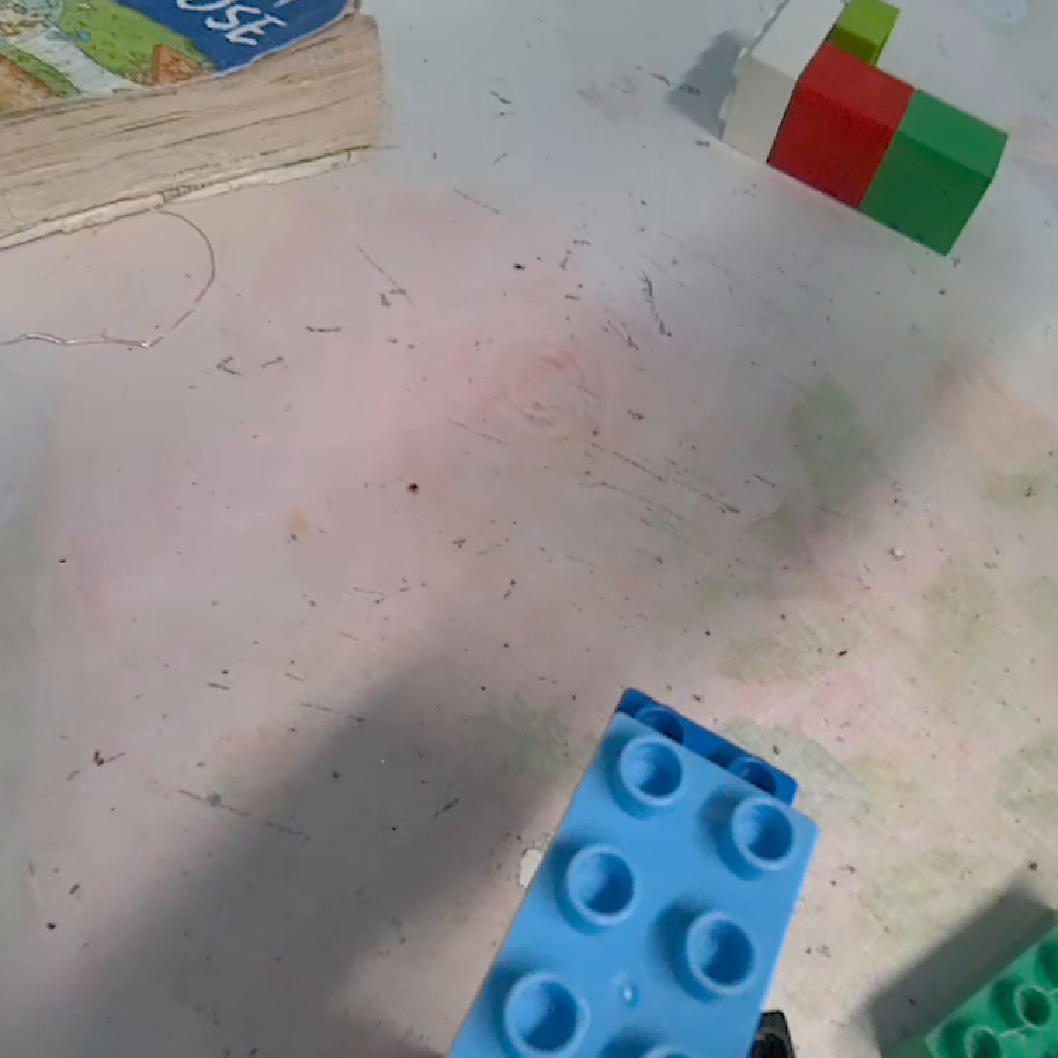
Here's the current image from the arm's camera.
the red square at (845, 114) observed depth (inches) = 13.3
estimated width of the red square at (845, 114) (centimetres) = 3.9
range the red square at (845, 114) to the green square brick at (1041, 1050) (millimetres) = 290
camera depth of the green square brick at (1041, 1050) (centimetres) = 20.1
